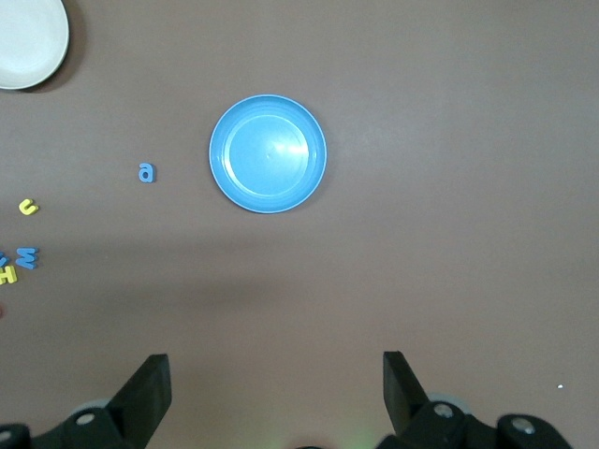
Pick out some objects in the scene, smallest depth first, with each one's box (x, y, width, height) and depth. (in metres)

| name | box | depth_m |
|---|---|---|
| white plate | [0, 0, 69, 90] | 0.599 |
| blue plate | [210, 94, 117, 119] | 0.626 |
| blue letter | [139, 163, 16, 19] | 0.628 |
| yellow letter | [19, 198, 20, 17] | 0.631 |
| blue letter | [15, 248, 23, 21] | 0.642 |

